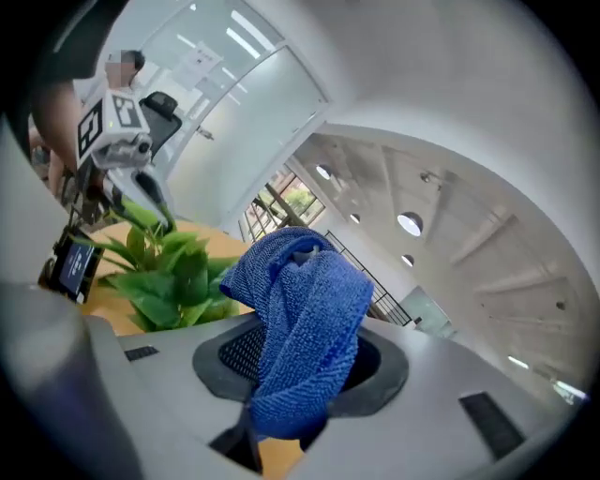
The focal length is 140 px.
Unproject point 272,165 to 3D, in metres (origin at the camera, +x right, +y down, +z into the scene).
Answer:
(-0.364, -0.960, 1.664)

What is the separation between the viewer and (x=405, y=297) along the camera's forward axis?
4.780 metres

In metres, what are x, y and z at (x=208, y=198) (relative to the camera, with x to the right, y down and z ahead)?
(-1.186, -0.547, 1.597)

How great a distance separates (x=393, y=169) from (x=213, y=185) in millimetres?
4194

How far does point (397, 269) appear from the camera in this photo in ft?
17.272

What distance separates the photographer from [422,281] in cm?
455.5

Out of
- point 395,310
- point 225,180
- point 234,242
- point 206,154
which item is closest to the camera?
point 234,242

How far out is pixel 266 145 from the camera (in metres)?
1.501

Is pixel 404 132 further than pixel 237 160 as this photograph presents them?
No

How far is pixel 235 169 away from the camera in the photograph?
1532 mm

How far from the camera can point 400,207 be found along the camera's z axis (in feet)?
14.661

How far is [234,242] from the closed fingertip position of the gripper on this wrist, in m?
0.705

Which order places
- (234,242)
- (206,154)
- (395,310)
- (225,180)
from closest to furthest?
(234,242), (206,154), (225,180), (395,310)

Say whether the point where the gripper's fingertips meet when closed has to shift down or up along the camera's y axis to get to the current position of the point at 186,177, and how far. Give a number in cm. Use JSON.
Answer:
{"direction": "up", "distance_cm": 79.7}

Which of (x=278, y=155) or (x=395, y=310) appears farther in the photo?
(x=395, y=310)

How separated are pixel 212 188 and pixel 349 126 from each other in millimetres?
1791

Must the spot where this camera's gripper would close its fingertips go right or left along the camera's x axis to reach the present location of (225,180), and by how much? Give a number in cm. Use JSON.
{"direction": "left", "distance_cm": 92.8}

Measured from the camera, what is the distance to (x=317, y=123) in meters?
1.510

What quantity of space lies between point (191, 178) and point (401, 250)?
698.9cm

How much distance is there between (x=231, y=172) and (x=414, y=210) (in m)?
5.154

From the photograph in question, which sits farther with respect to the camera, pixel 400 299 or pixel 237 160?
pixel 400 299

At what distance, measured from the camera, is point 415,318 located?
13.920 feet

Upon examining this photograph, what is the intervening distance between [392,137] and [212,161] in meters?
1.889

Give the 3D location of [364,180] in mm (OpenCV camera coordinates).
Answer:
(2317, -2215, 4724)

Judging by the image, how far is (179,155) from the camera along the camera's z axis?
1105mm

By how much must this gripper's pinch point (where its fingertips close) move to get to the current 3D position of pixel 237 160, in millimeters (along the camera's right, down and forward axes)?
(-747, -1008, 1373)

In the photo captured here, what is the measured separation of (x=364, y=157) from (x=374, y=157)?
46.3 centimetres
